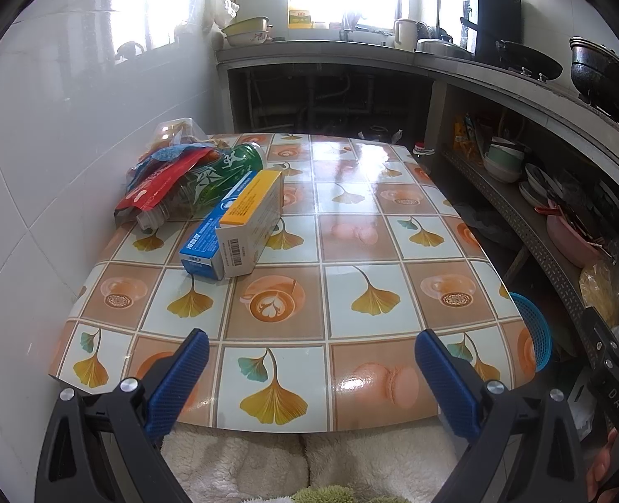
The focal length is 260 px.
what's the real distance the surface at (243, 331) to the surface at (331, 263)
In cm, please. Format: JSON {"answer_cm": 12.8}
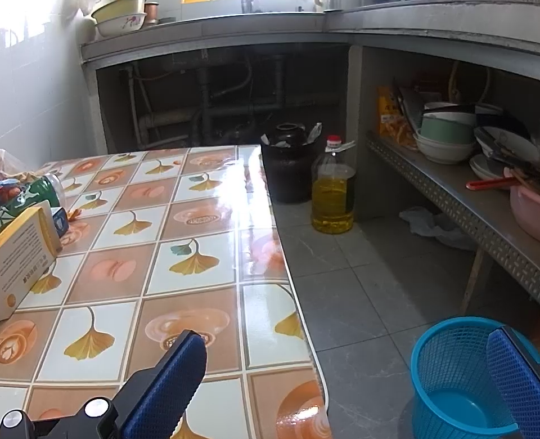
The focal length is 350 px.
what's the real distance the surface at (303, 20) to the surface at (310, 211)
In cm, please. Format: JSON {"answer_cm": 75.4}
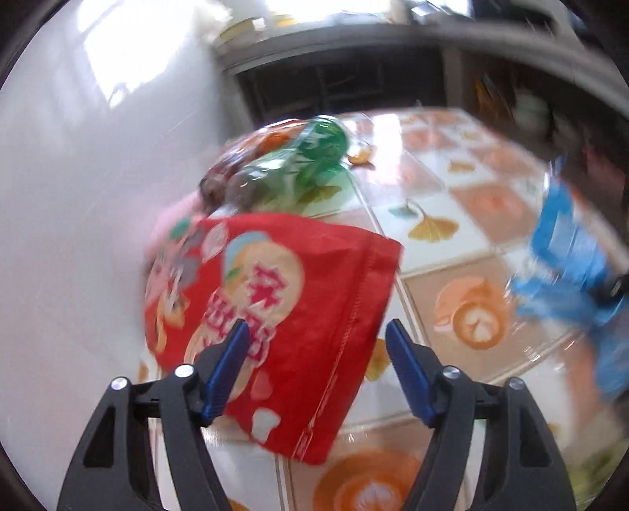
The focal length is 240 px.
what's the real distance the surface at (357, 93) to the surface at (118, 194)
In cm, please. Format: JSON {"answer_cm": 139.0}
